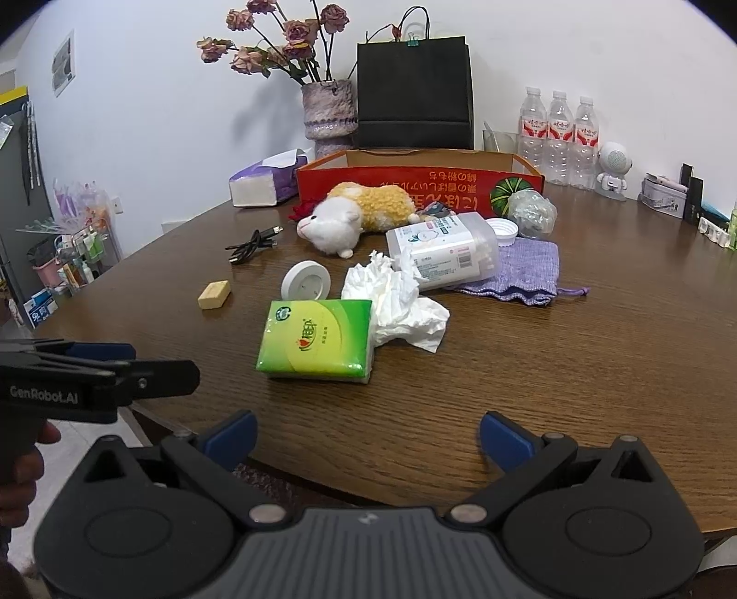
From where this photo was taken, how far away is the spot at 269,369? [centimetres] Digits only.
19.3
depth from camera for the spot at 260,454
[centimetres] Digits only.
16.3
Give me the depth of the spot at 213,228. [centimetres] Digits only.
49.3
How much deeper does the spot at 186,287 sit in the image than the spot at 375,454? [centimetres] Digits only.
16.7
